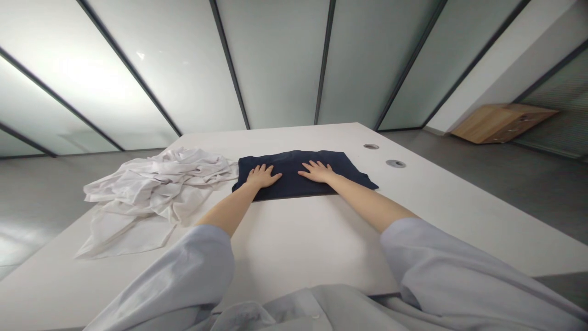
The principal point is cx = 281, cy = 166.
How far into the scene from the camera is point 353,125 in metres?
1.02

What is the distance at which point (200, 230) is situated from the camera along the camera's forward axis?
0.26 m

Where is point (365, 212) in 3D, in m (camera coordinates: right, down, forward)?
(0.197, 0.142, 0.334)

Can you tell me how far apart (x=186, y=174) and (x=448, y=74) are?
323.9cm

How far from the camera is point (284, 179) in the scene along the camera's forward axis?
509 mm

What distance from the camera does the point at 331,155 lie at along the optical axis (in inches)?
24.81

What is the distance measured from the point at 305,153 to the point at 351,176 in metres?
0.23

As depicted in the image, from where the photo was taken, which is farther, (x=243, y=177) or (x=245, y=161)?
(x=245, y=161)

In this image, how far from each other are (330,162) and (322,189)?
193 mm

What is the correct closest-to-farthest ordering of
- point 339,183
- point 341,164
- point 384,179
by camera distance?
1. point 339,183
2. point 384,179
3. point 341,164

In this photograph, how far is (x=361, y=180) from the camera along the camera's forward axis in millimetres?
477

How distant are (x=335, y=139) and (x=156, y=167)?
809 millimetres

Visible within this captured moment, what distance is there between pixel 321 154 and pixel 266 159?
24.2cm

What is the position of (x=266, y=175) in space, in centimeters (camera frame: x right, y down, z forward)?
(-5.2, 4.3, 50.1)

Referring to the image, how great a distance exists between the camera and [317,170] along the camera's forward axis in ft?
1.66

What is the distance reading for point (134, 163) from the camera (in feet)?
1.57

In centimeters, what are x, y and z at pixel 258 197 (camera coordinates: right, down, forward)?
(-7.2, 13.0, 45.2)

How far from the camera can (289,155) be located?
2.044 feet

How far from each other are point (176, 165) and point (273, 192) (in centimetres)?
31.3

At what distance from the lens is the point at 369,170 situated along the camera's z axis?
20.99 inches

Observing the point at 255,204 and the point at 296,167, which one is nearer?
the point at 255,204

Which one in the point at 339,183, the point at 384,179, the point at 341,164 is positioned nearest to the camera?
the point at 339,183
